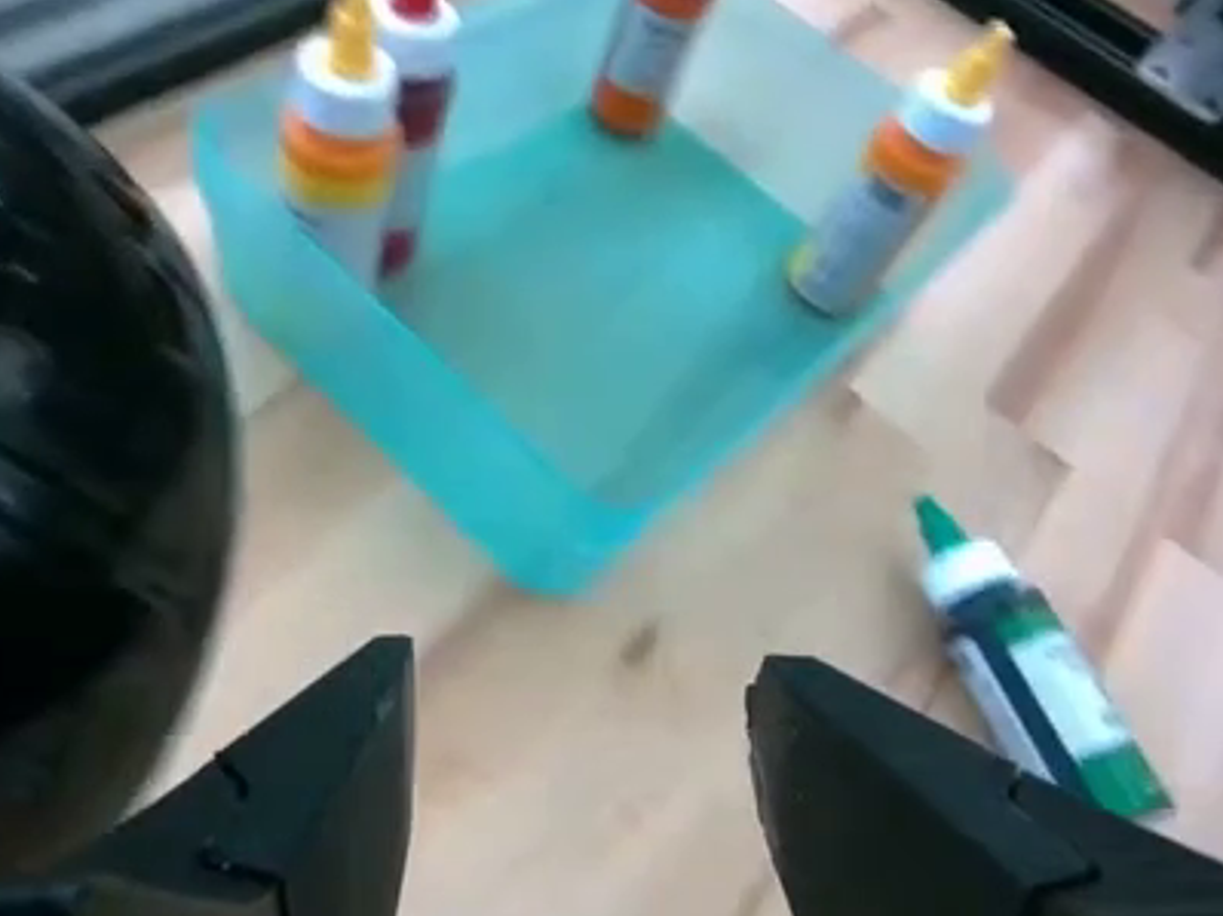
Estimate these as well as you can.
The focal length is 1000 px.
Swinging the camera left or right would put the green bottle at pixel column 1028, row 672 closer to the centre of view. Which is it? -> right
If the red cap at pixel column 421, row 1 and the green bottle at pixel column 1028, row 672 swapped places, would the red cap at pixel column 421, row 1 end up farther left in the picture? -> no
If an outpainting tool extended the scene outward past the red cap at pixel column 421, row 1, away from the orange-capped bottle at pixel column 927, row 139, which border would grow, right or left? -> left
